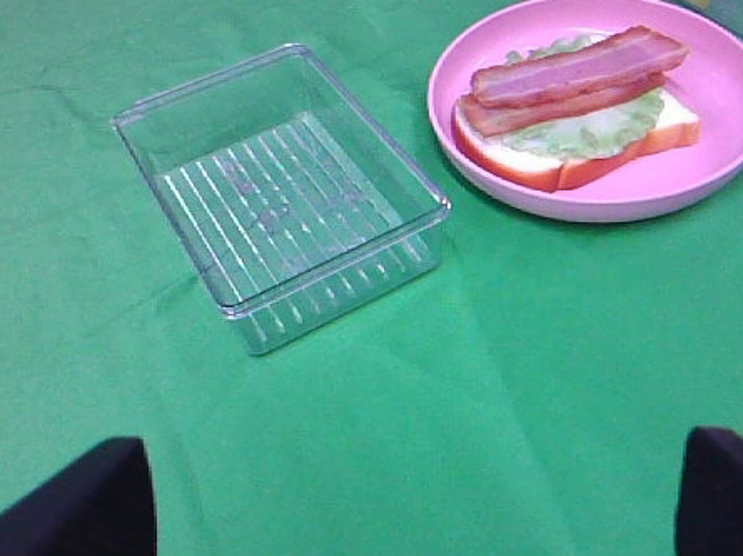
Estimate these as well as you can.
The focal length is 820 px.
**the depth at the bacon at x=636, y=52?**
Around 52.8 cm.

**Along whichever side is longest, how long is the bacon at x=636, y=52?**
around 13.6 cm

